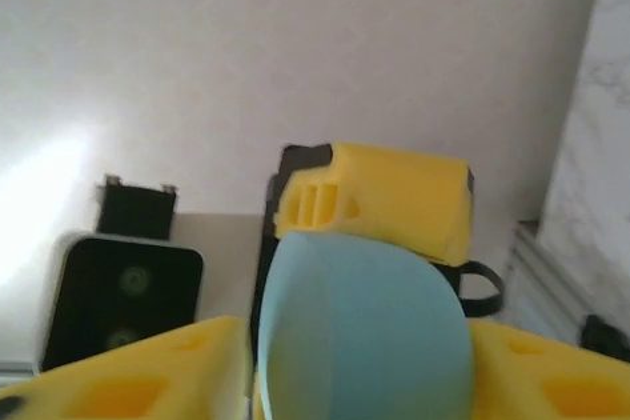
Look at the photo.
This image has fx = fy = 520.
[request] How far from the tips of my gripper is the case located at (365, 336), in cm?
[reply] 2.0
